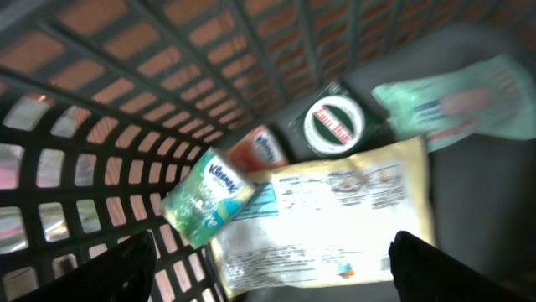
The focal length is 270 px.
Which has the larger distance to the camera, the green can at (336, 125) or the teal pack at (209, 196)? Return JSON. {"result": "green can"}
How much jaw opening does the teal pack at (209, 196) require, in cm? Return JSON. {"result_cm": 7.2}
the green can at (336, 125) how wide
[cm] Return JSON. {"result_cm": 6.4}
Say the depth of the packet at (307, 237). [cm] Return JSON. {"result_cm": 24.7}
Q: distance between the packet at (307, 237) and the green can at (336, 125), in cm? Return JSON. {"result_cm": 10.9}
